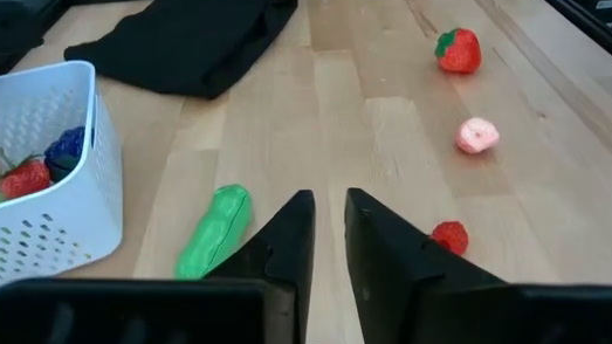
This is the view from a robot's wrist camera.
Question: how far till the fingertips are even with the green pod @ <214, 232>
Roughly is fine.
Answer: About 12 cm, forward only.

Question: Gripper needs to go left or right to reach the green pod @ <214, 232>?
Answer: Left, that's it.

